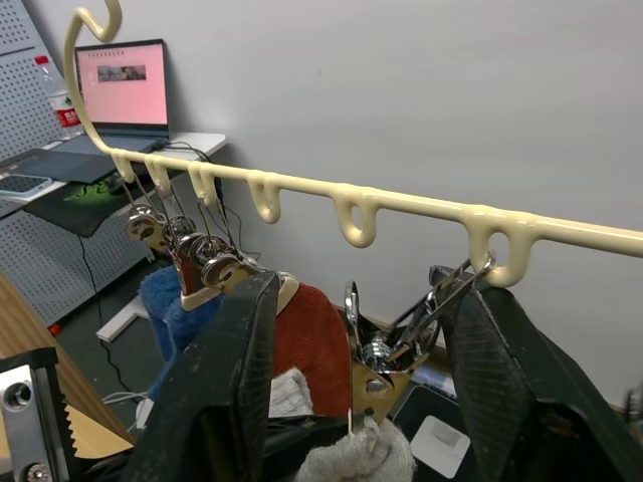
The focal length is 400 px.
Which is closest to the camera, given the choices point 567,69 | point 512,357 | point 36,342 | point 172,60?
point 512,357

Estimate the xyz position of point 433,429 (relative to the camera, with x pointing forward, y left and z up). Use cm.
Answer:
(88.9, -25.0, -44.1)

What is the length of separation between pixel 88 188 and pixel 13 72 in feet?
1.841

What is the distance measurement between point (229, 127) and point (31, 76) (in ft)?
2.173

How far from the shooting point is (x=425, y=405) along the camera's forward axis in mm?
930

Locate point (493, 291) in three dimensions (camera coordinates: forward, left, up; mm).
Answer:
(84, -36, -12)

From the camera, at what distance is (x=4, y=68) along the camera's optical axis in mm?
1126

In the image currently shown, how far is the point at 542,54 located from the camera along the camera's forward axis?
63.8cm

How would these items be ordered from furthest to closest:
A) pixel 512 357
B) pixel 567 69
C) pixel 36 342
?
pixel 567 69 → pixel 36 342 → pixel 512 357

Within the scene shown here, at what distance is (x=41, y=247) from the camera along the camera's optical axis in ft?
4.263

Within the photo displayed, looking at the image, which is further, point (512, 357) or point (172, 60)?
point (172, 60)

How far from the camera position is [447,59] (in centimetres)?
71.8

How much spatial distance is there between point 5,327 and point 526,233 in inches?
21.20

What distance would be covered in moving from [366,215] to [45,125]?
1487 mm

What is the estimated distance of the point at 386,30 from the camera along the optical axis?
747mm

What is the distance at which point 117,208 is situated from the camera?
32.92 inches

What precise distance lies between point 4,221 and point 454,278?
1.494 metres

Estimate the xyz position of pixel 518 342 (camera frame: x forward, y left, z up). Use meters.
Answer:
(0.069, -0.034, -0.019)

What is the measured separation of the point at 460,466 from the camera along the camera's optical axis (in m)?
0.826

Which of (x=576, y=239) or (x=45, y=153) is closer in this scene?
(x=576, y=239)

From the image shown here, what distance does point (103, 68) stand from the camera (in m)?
1.188

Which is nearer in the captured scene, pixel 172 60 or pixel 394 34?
pixel 394 34
